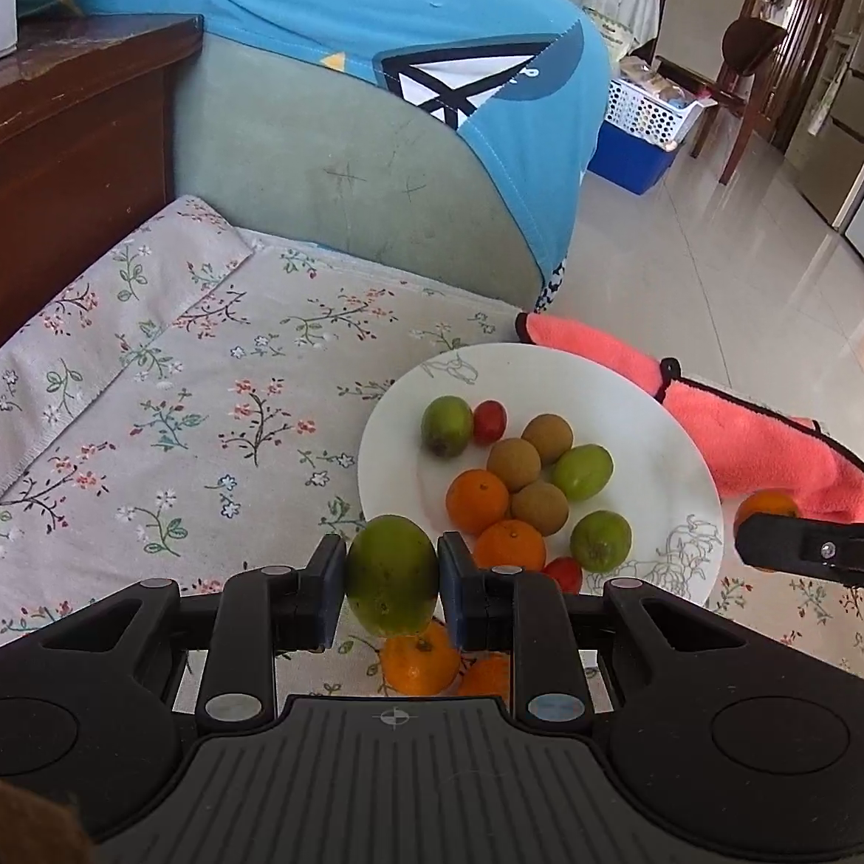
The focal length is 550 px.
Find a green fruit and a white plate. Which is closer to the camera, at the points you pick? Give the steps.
Green fruit: at (389, 558), depth ≈ 14.0 cm
White plate: at (660, 485), depth ≈ 29.5 cm
Depths: 14.0 < 29.5
Closer: green fruit
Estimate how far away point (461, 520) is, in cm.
25.5
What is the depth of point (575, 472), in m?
0.27
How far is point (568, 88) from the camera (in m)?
0.30
